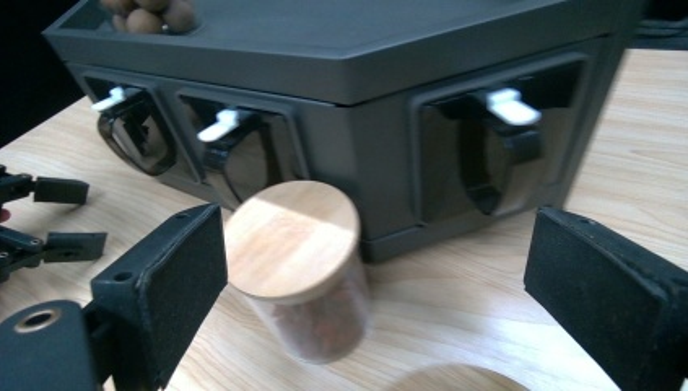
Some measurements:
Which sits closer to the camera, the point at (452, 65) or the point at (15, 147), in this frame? point at (452, 65)
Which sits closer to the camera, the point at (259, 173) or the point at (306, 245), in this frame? point at (306, 245)
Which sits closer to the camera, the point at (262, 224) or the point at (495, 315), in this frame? point at (262, 224)
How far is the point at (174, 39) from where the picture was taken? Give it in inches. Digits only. 7.2
